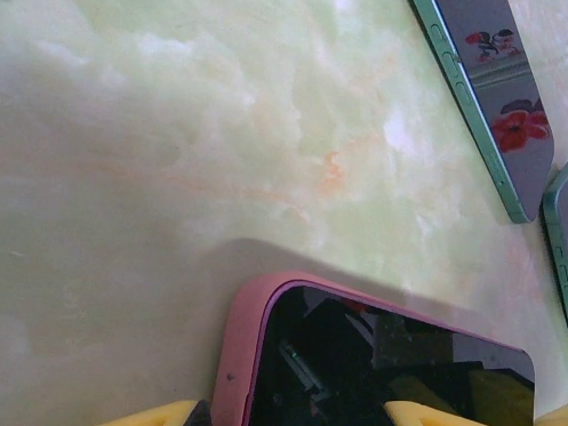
To line the gripper up with the phone at (466, 19), it needs to move 0.07 m to the right.
In the wrist camera image, the vertical offset of the phone at (466, 19) from the gripper's pointing line is 0.07 m up.
